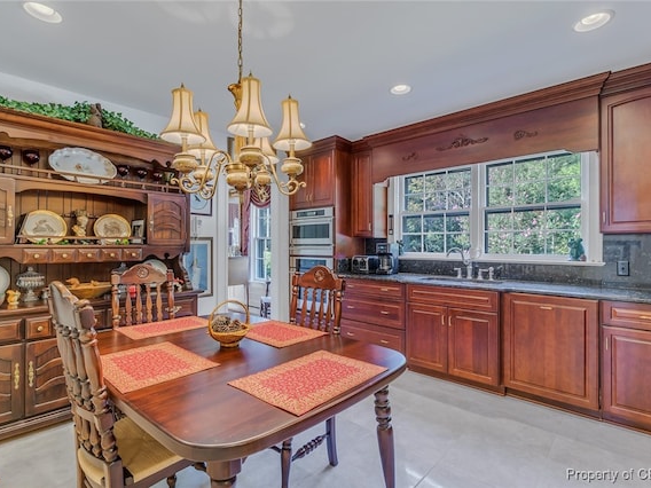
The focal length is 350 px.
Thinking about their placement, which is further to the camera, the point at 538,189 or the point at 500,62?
the point at 538,189

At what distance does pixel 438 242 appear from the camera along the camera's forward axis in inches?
161

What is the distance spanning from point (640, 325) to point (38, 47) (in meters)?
4.52

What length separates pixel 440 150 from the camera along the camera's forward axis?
11.7 feet

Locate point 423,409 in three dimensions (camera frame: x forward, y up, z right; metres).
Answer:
(2.74, -1.29, 0.77)

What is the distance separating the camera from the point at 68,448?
2194mm

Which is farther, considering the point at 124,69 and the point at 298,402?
the point at 124,69

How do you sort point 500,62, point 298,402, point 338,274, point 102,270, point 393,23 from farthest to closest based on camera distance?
point 338,274 > point 102,270 > point 500,62 > point 393,23 > point 298,402

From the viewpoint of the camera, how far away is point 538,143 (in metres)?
3.01

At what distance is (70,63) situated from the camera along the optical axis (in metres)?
2.59

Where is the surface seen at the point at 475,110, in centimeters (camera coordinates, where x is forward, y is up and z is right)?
(326, 124, 139)

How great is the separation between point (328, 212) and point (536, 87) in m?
2.38

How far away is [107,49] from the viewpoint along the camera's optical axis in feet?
7.93

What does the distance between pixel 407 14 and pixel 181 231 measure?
2.55 m

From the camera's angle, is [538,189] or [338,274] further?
[338,274]

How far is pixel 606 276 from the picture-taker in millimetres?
2981

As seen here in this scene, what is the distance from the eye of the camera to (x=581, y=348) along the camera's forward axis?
260 cm

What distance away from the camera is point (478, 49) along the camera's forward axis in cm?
243

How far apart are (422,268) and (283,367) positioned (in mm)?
2927

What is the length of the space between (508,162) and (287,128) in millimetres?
2740

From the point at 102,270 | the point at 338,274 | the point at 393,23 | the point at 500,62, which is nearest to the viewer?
the point at 393,23

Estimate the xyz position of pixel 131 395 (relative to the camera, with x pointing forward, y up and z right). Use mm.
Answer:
(1224, -534, -684)

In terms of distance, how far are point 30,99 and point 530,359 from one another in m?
4.63
